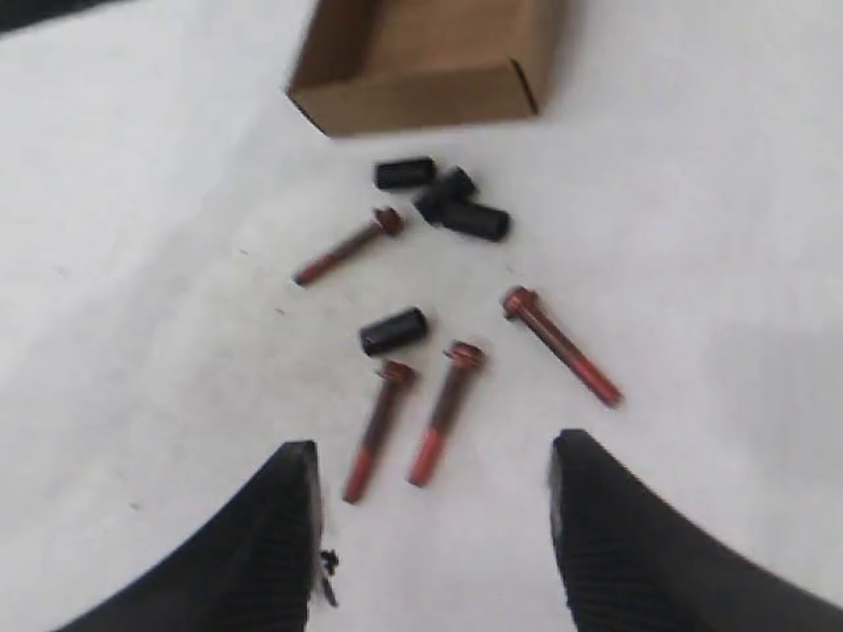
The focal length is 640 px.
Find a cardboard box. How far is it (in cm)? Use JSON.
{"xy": [387, 58], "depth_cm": 38.1}
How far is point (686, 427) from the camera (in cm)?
26.0
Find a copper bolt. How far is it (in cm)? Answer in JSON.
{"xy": [387, 223], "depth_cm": 33.2}
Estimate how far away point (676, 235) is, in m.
0.28
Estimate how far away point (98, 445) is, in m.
0.38
